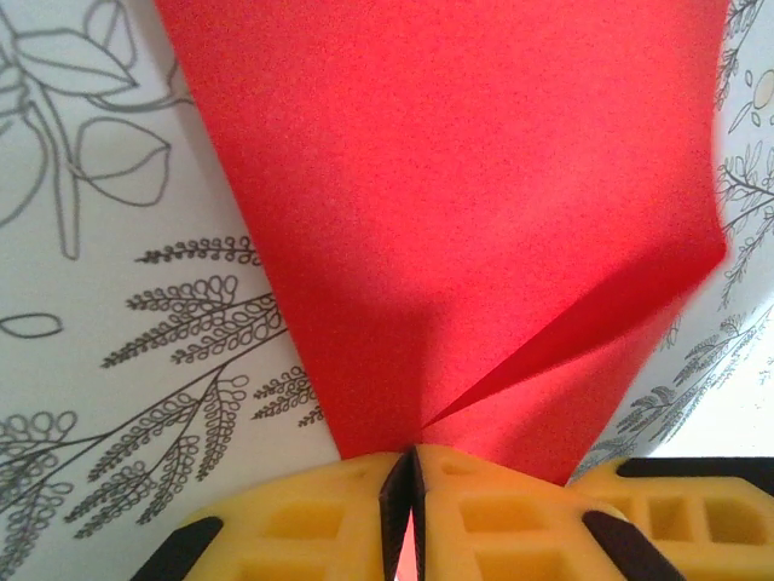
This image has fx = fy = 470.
Camera frame question: should the TCP go up or down to point at the bright red creased paper sheet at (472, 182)? Answer: up
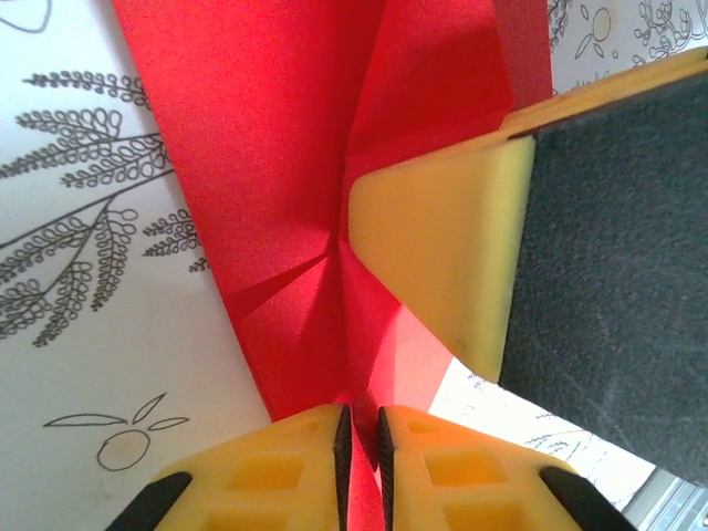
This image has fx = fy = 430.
Camera frame question: should the TCP go up or down to point at the bright red creased paper sheet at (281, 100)? Answer: up
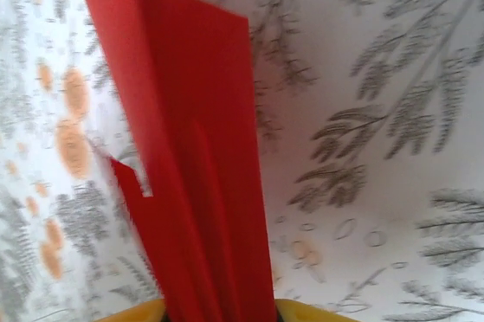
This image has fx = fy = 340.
Camera frame question: should the TCP go up or down to point at the bright red creased paper sheet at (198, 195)? Answer: up
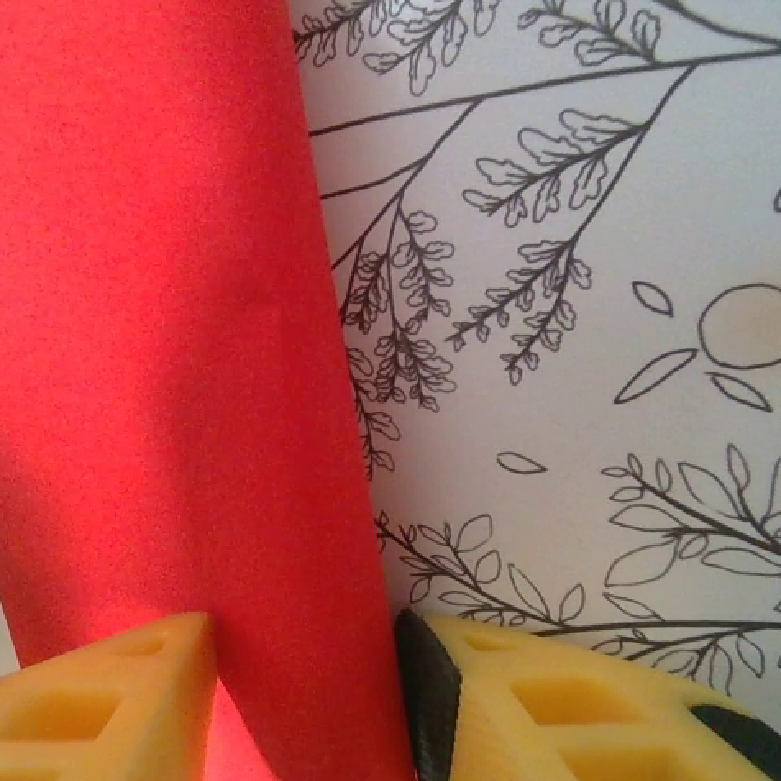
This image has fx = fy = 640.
Camera frame question: should the TCP go up or down to point at the red paper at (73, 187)? Answer: up
